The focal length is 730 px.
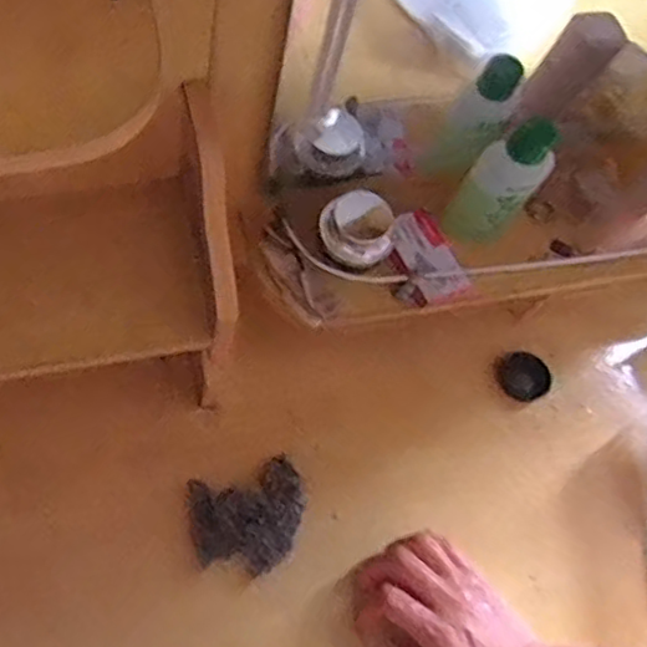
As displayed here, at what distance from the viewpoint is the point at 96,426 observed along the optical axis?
57.0 centimetres

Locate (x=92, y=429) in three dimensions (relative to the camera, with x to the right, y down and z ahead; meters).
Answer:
(-0.181, 0.083, 0.569)

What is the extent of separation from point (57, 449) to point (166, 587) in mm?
126

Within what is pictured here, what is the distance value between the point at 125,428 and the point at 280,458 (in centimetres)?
12.2

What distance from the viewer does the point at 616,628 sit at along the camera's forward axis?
59.6 cm

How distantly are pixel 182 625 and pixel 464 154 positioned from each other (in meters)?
0.391

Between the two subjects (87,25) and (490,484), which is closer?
(87,25)

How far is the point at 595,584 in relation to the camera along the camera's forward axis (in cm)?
60.8

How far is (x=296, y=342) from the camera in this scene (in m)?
0.613

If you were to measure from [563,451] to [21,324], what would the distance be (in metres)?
0.436

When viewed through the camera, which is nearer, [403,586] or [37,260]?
[37,260]

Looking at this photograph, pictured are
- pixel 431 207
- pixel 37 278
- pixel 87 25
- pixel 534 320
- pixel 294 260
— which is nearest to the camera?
pixel 87 25

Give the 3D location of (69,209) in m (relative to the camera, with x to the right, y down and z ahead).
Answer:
(-0.163, -0.072, 0.446)

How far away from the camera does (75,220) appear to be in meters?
0.447

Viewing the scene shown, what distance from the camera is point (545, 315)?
2.207 feet

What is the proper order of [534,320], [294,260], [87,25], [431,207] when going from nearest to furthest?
1. [87,25]
2. [294,260]
3. [431,207]
4. [534,320]

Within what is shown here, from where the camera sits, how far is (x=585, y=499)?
63.4 centimetres

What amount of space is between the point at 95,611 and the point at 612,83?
0.548 metres

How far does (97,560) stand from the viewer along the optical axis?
0.549 metres

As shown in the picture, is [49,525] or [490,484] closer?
[49,525]

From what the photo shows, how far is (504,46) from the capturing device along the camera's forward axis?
0.738m

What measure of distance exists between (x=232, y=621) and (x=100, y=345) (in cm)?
22.8

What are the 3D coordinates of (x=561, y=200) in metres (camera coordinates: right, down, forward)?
(0.181, -0.099, 0.602)
